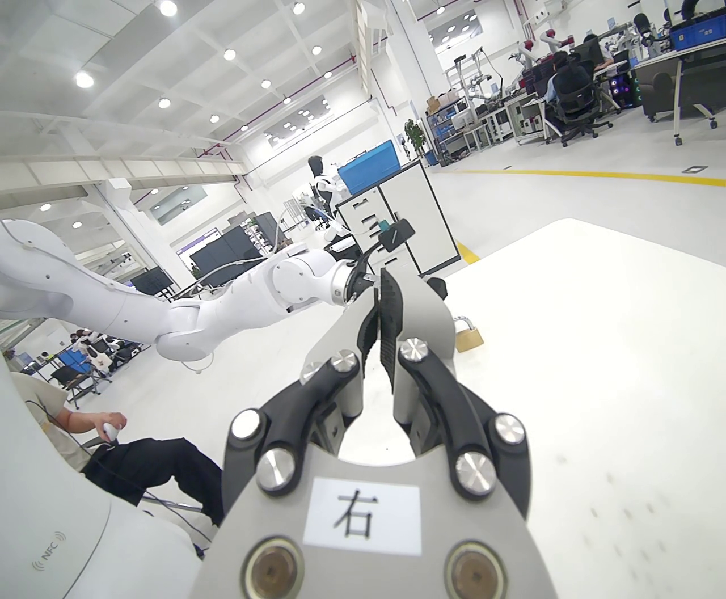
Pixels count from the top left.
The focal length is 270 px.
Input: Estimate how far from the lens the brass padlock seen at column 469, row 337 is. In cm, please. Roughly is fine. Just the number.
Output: 44
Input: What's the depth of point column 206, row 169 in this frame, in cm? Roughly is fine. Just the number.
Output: 627
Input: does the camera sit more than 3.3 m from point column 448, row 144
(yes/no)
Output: Yes
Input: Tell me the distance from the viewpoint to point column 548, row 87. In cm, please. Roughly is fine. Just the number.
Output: 365
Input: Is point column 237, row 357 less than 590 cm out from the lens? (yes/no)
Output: Yes
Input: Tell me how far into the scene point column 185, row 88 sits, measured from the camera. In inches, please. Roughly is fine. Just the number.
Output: 169
